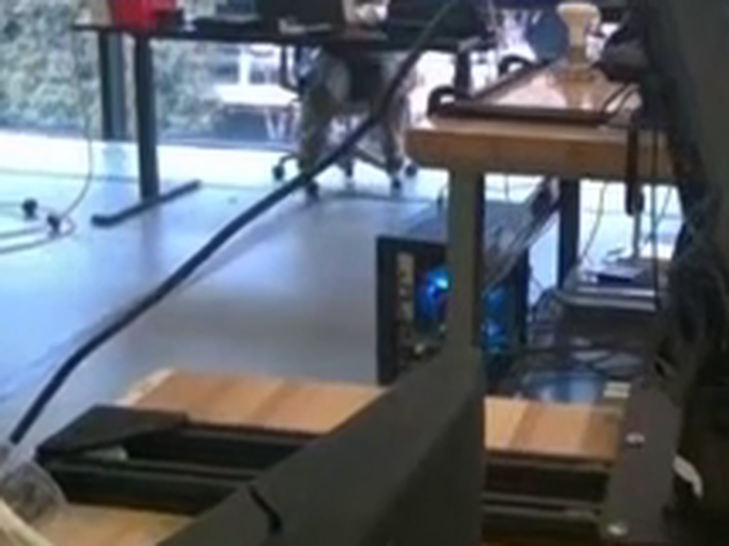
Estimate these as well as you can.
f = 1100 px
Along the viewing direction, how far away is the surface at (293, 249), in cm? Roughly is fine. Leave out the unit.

396

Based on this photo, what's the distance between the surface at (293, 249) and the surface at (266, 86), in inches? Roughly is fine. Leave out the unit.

35

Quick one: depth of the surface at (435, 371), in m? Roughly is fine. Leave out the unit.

0.10

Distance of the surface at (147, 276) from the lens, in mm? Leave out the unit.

3787

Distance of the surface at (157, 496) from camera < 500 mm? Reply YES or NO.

NO.

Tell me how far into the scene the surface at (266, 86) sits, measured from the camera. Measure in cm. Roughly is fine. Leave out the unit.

454

